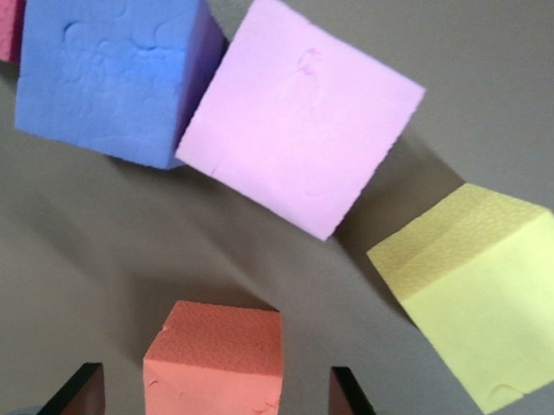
Which sideways direction, left or right, would bring the gripper nearer to the yellow block at (468, 269) as the camera sees it?
1: right
2: left
Answer: 1
Using clock directions with 12 straight ahead, is the yellow block at (468, 269) nearer 9 o'clock or 3 o'clock for someone behind the camera facing the same way?
1: 3 o'clock
2: 9 o'clock
Answer: 1
